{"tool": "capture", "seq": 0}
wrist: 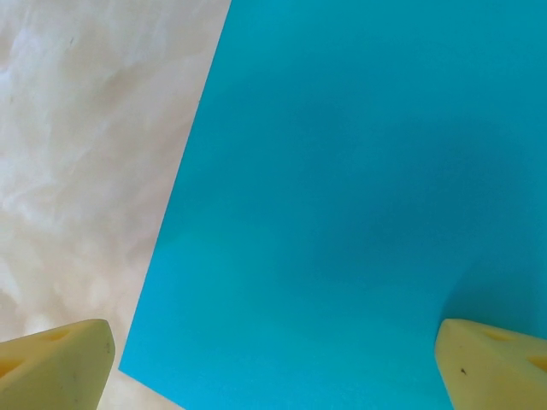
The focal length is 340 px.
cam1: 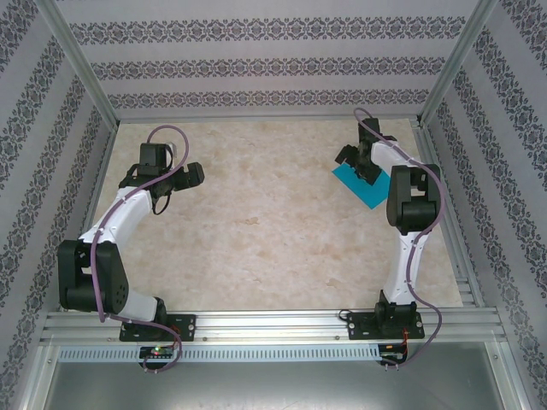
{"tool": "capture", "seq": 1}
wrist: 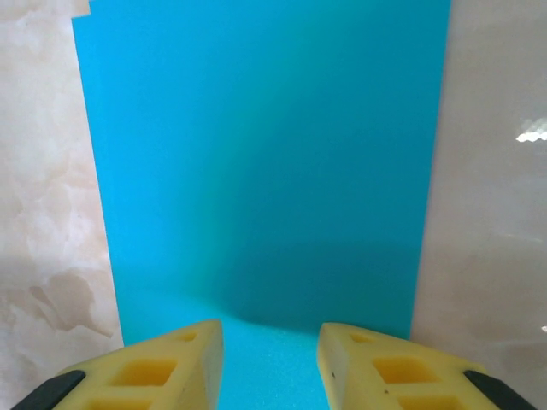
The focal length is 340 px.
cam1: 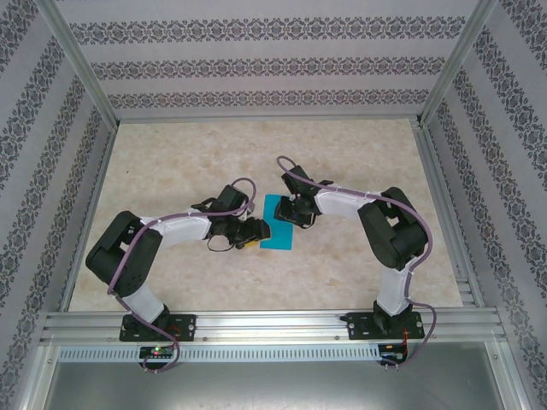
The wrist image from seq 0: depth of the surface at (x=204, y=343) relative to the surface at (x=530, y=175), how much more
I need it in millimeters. 31
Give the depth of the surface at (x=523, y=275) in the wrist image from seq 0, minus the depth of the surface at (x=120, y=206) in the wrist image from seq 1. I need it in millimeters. -24
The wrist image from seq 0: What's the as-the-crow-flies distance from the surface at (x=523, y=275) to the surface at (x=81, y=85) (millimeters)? 141
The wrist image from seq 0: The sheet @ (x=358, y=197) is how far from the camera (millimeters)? 91
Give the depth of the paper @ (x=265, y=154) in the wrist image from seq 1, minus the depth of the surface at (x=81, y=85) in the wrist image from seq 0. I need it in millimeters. -24
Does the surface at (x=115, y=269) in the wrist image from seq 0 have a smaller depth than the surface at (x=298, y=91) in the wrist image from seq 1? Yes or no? no
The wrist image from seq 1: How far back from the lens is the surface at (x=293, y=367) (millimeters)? 99
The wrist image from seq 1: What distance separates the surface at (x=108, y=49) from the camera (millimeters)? 94
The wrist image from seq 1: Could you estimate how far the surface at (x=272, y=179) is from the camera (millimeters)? 86
